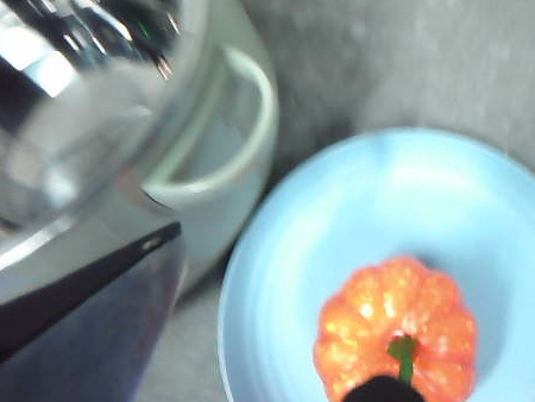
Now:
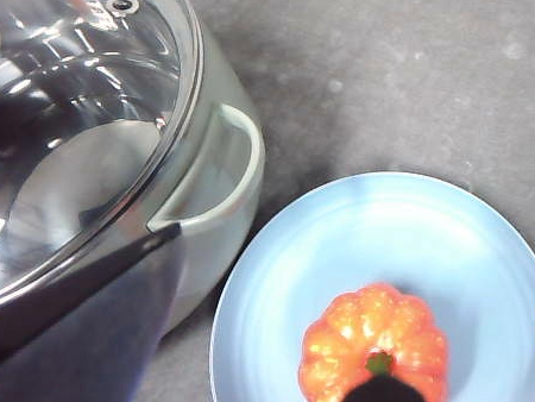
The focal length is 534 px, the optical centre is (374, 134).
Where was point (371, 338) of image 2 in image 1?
[394, 319]
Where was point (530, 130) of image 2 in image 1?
out of view
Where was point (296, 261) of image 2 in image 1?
[312, 224]
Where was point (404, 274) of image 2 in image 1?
[432, 243]
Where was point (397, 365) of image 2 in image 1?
[422, 351]
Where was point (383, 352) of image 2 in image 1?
[407, 336]
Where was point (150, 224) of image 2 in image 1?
[151, 188]
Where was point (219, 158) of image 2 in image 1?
[227, 116]
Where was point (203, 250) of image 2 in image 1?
[210, 215]
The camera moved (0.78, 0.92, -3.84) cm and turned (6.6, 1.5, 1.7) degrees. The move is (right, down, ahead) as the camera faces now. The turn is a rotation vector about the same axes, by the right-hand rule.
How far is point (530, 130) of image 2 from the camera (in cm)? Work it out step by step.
Same point in image 1: out of view, so can't triangulate
Estimated depth ≈ 39.0 cm
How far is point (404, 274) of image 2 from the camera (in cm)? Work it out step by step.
Same point in image 1: (432, 243)
Lens distortion: small
Corrected for the turn = (432, 243) rotated by (-6.6, -1.5, -1.7) degrees = (424, 307)
Parallax in y = 307 − 274 = 33 px
Pixels from centre = 307 − 134 = 173 px
Depth = (focal length × move down − pixels from centre × move ahead) ÷ parallax = (534 × 0.92 − 173 × (-3.84)) ÷ 33 = (491.28 − (-664.32)) ÷ 33 = 1155.6 ÷ 33 = 35.0 cm
